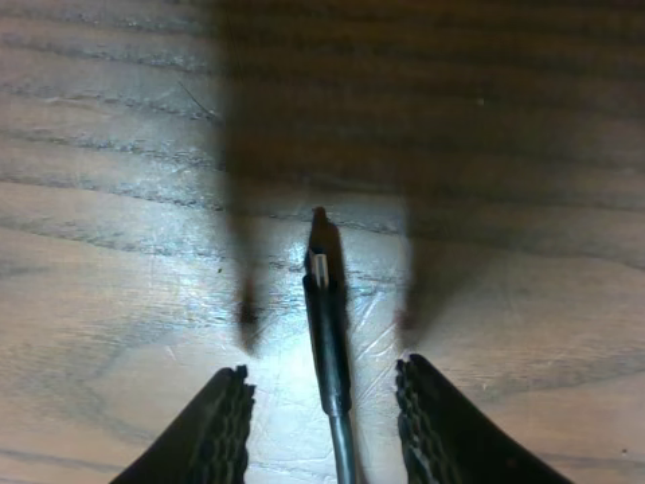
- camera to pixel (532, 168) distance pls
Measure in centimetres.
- 7.9 cm
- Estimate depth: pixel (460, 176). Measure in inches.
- 3.1 in
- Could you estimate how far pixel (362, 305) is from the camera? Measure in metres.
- 0.095 m
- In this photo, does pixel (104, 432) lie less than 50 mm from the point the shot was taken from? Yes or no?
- no
